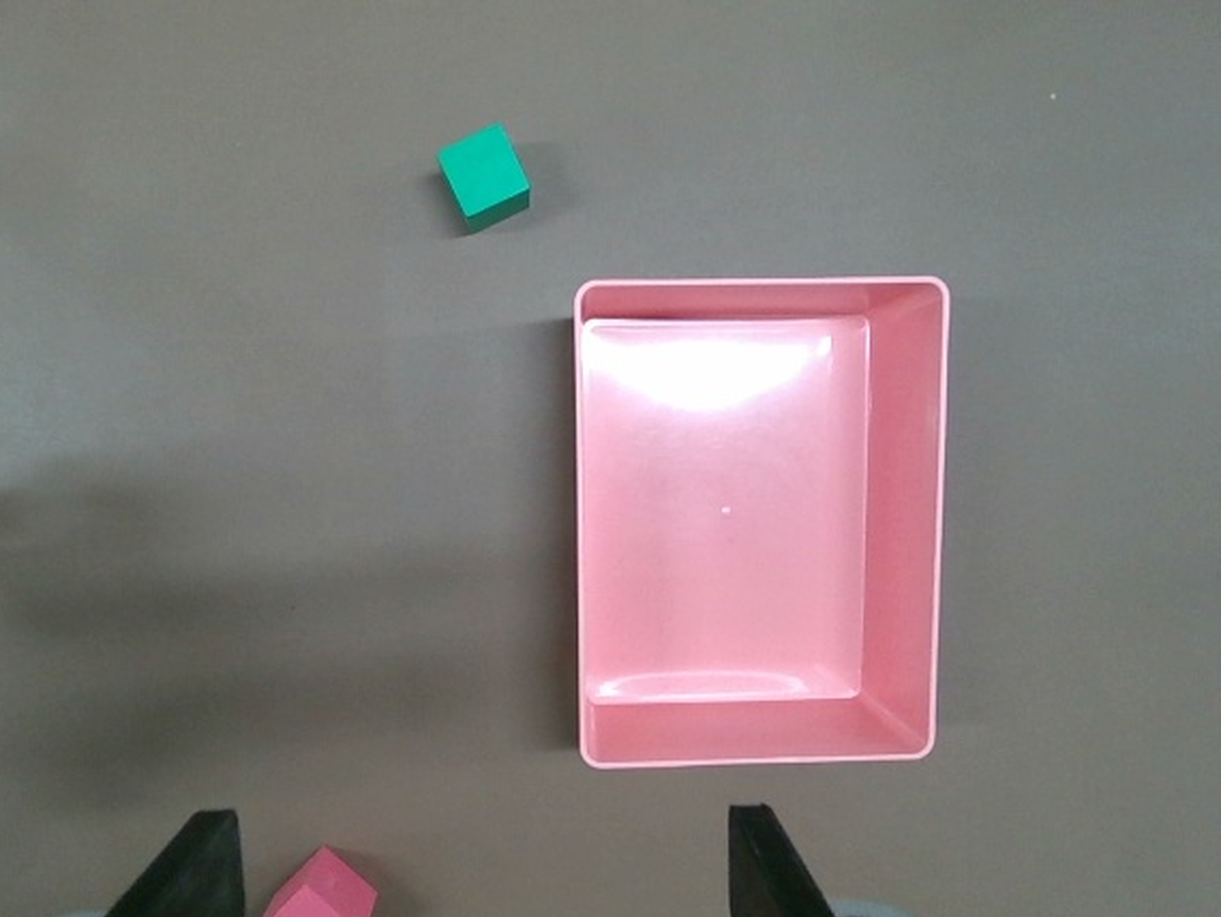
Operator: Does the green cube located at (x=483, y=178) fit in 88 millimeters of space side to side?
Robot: Yes.
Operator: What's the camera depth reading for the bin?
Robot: The camera is 596 millimeters from the bin.
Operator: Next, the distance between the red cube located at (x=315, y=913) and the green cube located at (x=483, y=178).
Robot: ~541 millimeters
